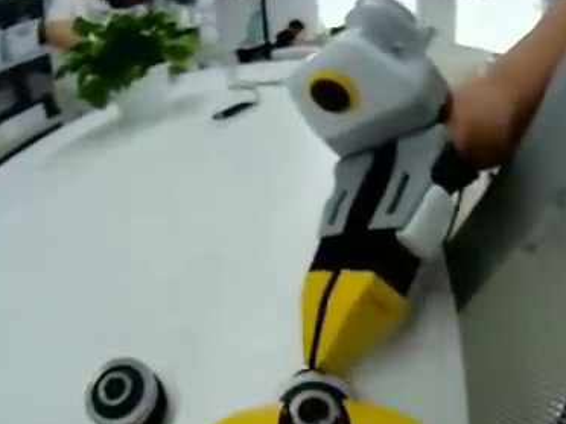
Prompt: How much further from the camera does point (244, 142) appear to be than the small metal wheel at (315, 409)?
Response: I'd say 34.7 centimetres.

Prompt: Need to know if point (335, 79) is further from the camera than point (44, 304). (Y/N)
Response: N

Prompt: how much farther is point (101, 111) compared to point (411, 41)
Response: Estimated 94.7 centimetres.

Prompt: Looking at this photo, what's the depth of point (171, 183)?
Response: The depth is 36.8 centimetres.

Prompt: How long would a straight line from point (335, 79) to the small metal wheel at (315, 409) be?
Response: That's roughly 15.8 centimetres.

